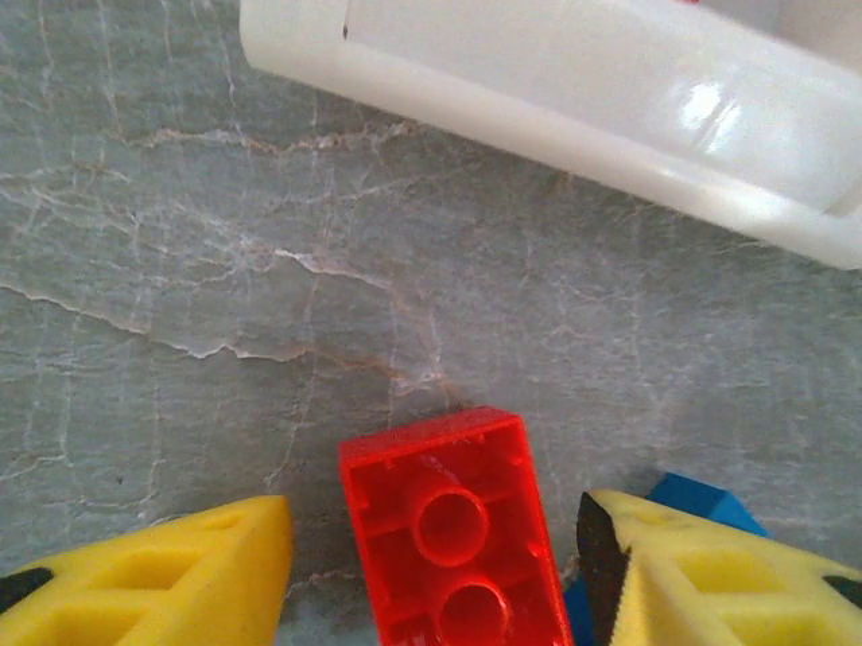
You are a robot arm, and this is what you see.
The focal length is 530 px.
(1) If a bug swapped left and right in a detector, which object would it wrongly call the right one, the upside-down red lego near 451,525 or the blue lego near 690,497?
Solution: the upside-down red lego
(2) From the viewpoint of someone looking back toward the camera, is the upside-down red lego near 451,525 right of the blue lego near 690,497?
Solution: yes
